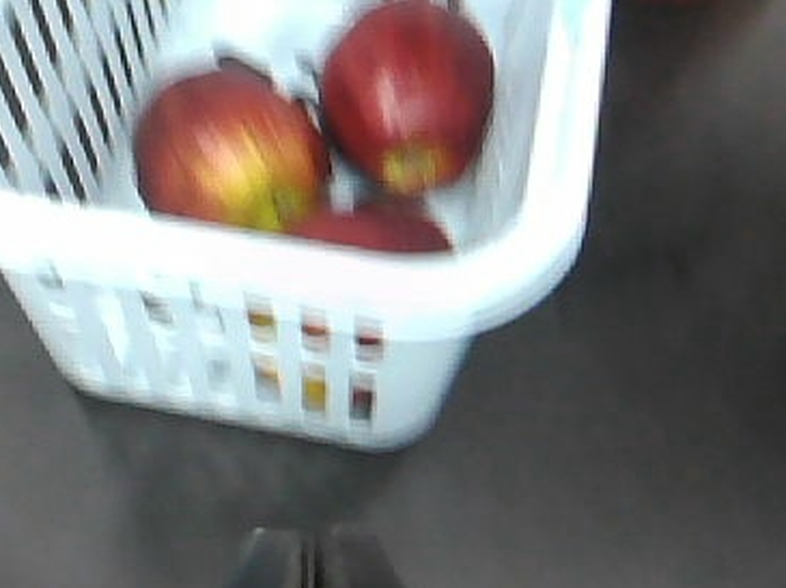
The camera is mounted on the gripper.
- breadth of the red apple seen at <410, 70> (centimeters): 6.6
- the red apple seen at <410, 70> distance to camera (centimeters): 40.1
